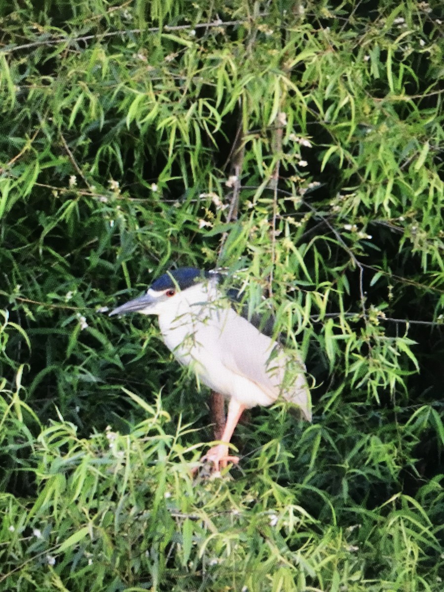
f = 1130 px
depth at the bird: 1.95 m.
